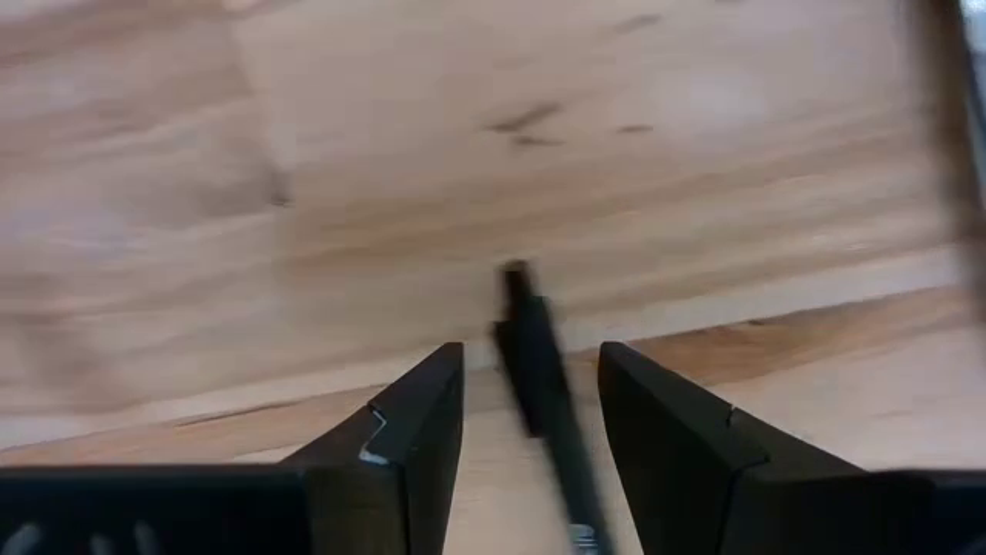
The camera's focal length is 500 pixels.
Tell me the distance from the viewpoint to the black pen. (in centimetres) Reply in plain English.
Looking through the camera, the black pen is about 11.1 cm away.
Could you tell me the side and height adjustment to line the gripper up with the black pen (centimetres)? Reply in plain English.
Along its own axes, the gripper should go toward the black pen by 0.0 cm right and 0.8 cm down.
